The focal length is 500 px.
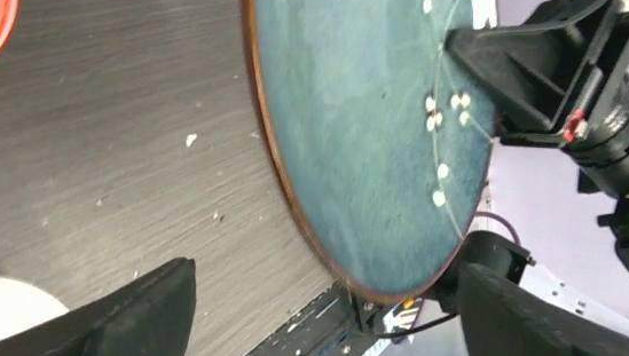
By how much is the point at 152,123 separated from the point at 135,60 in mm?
43

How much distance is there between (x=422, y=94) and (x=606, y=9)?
0.138m

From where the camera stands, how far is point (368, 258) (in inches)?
7.53

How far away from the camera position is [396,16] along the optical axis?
0.220m

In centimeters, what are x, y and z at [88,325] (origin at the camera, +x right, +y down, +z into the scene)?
(-4.1, 2.7, 9.0)

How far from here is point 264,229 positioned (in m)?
0.434

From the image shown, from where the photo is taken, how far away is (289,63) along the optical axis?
5.86 inches

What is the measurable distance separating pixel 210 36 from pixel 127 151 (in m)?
0.112

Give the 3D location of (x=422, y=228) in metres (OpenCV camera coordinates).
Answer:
(0.052, 0.024, 0.234)

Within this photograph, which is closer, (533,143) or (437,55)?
(437,55)

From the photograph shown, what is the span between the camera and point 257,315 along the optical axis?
0.431 metres

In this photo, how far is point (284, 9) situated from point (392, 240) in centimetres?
10.8

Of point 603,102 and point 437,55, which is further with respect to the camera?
point 603,102

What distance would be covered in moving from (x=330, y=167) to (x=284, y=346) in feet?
1.086

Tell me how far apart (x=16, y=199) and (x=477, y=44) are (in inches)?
10.62

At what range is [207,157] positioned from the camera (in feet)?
1.264

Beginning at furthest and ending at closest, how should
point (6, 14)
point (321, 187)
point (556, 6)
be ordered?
1. point (556, 6)
2. point (6, 14)
3. point (321, 187)

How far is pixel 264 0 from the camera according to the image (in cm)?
13.4

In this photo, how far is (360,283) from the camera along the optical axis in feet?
0.588

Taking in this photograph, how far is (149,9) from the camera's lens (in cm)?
34.4

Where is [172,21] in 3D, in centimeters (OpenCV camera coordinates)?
(-10.0, -11.0, 35.9)

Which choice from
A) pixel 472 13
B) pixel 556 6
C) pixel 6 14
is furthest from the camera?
pixel 556 6

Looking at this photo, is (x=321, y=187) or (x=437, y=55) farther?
(x=437, y=55)
